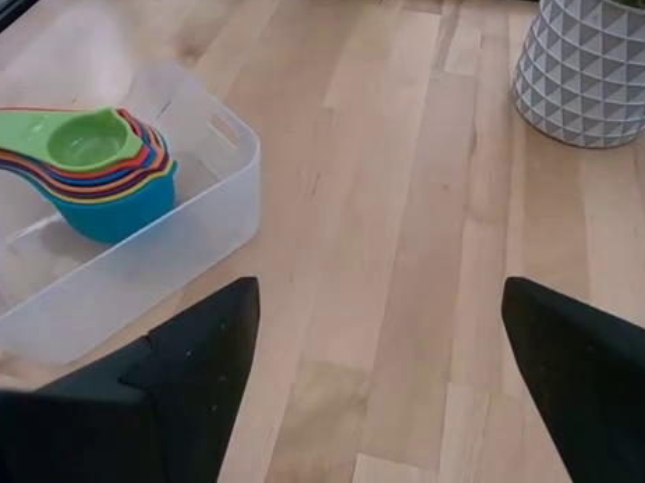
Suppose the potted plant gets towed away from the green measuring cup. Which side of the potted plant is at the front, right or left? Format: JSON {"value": "right"}
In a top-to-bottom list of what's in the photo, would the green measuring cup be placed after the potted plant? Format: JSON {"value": "yes"}
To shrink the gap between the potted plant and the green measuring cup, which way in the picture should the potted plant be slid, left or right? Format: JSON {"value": "left"}
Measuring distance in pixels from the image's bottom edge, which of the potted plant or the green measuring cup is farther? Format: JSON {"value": "the potted plant"}
